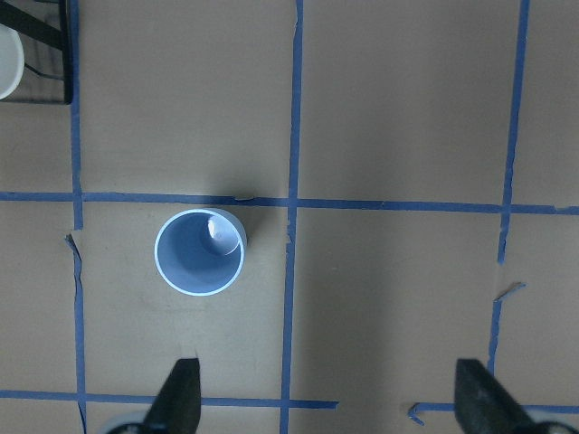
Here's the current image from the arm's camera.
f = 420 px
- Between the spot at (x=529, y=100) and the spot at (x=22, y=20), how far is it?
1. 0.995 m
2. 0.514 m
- 2.
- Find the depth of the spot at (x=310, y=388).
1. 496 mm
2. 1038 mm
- 1.
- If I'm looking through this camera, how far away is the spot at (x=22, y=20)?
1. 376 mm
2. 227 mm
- 1.
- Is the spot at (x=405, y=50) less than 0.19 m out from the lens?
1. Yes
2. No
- 2.
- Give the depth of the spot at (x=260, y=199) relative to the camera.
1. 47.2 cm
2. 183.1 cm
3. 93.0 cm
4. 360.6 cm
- 1.
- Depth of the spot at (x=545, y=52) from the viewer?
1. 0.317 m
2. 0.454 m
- 2.
